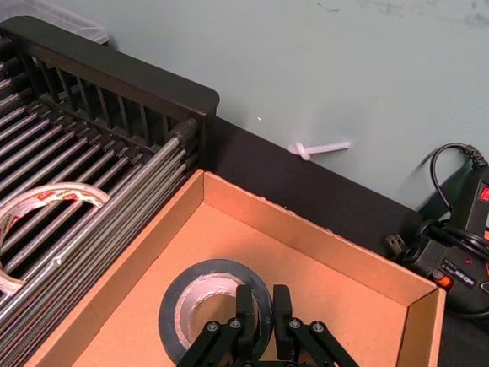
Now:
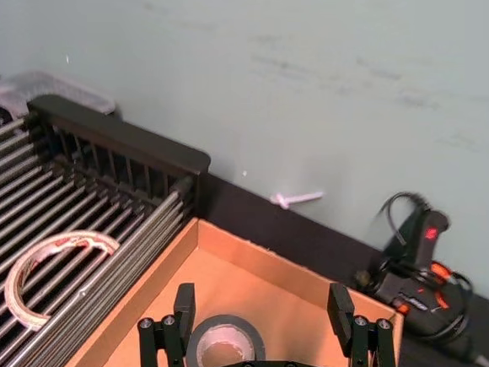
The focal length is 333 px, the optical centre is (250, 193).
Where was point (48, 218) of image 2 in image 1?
[31, 168]
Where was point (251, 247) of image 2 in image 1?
[266, 205]
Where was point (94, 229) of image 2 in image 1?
[84, 180]
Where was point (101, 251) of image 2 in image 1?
[92, 206]
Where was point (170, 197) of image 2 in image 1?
[170, 144]
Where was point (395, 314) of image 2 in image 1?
[437, 288]
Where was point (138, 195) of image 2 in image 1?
[135, 141]
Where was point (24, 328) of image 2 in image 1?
[3, 295]
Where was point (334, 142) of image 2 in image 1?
[371, 78]
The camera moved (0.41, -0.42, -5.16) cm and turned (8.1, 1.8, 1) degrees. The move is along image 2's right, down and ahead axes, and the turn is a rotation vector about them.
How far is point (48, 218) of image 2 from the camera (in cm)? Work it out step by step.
In image 1: (31, 168)
Lens distortion: small
Without the rotation = (31, 168) rotated by (-8.1, -1.8, -1) degrees = (16, 219)
Shift in x = 16 - 48 = -32 px
Pixels from centre = 16 - 250 = -234 px
Depth = (focal length * move right - pixels from centre * move ahead) / shift = (333 * 0.41 - (-234) * (-5.16)) / (-32) = (136.53 - 1207.44) / (-32) = -1070.91 / (-32) = 33.5 cm
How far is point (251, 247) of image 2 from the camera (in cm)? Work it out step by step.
In image 1: (266, 205)
Lens distortion: small
Without the rotation = (266, 205) rotated by (-8.1, -1.8, -1) degrees = (256, 252)
Shift in x = 256 - 251 = 5 px, too small to triangulate
Depth by eye ≈ 30.5 cm
